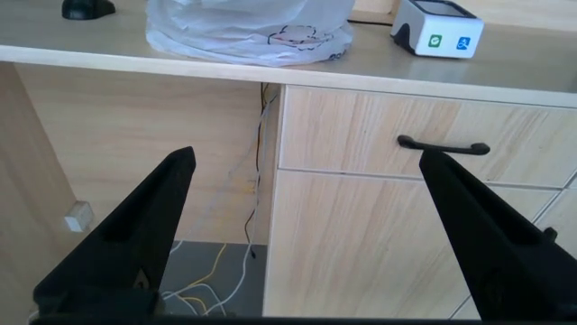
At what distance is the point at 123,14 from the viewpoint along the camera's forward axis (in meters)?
0.511

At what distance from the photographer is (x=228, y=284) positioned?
1.141 m

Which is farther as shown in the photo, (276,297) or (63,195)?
(63,195)

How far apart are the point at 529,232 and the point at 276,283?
0.597 meters

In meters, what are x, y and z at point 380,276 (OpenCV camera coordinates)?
(0.193, 0.224, 0.620)

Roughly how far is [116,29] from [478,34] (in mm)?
538

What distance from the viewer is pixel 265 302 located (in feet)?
2.206

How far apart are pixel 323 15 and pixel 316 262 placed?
0.440m

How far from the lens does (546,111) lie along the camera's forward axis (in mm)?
390

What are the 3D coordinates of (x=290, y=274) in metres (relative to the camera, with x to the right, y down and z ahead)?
(0.004, 0.216, 0.609)

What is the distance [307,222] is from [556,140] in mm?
388

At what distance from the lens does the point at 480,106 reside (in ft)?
1.262

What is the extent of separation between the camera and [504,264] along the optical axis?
8.0 centimetres

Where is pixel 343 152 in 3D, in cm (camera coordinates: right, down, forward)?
(7.8, -2.5, 42.8)

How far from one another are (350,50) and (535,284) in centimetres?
42.8

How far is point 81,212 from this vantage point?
1.124m

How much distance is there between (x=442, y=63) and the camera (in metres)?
0.431

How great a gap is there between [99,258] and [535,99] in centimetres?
48.7

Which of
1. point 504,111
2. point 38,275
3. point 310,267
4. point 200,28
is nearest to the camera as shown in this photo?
point 200,28

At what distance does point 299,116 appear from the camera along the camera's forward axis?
0.389 meters

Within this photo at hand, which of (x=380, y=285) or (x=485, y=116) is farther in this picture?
(x=380, y=285)

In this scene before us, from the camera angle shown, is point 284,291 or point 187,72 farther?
point 284,291

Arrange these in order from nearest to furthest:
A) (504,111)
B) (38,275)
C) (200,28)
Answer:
(200,28) → (504,111) → (38,275)
